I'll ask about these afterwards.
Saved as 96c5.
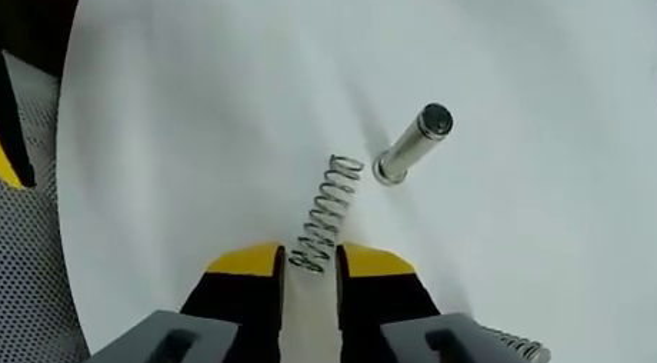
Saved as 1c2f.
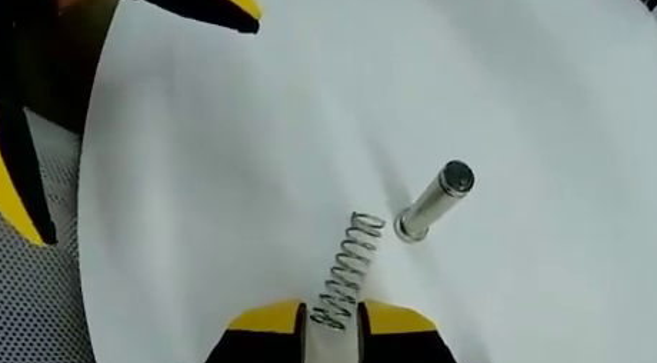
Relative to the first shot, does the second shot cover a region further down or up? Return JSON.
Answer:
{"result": "up"}
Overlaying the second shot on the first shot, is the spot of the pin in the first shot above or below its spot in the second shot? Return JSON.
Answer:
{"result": "above"}
